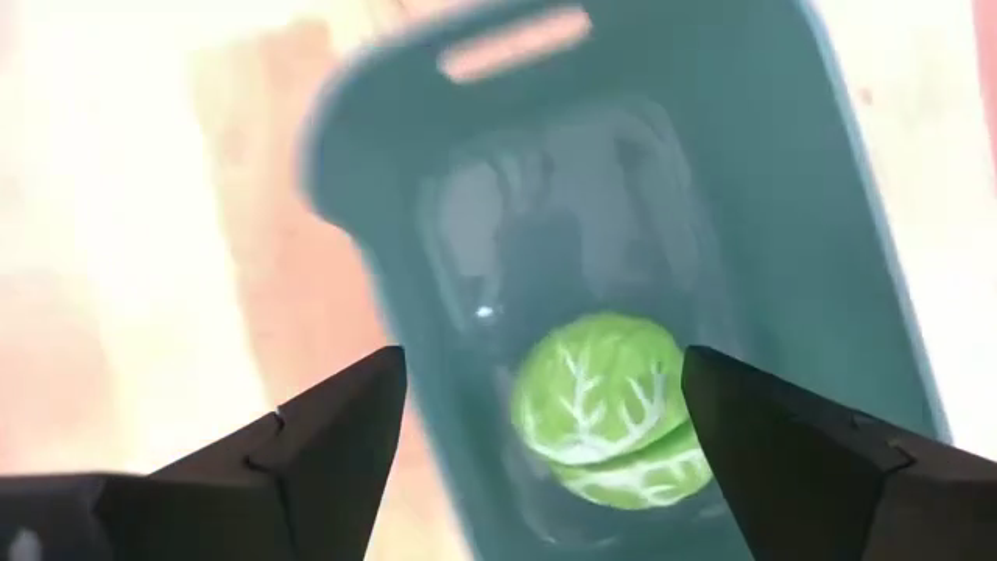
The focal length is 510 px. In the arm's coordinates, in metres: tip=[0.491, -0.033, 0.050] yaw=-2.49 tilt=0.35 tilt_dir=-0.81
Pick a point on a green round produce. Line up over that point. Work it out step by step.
Green round produce: at (597, 391)
Where the gripper would land: (545, 359)
Error right in the picture ≈ 0.012 m
Error up in the picture ≈ -0.007 m
Picture right, in the arm's axes = (cos(yaw), sin(yaw)) = (cos(-2.49), sin(-2.49)) = (-0.795, -0.606)
Picture up, in the arm's axes = (-sin(yaw), cos(yaw)) = (0.606, -0.795)
Move = error right · picture right + error up · picture up = 0.012 · (-0.795, -0.606) + (-0.007) · (0.606, -0.795) = (-0.014, -0.002) m
Goal = tip + move = (0.491, -0.033) + (-0.014, -0.002) = (0.477, -0.035) m
Distance to move = √((-0.014)² + (-0.002)²) = 0.014 m
Lined up to begin with (within 0.02 m)? 0.014 < 0.02, so yes
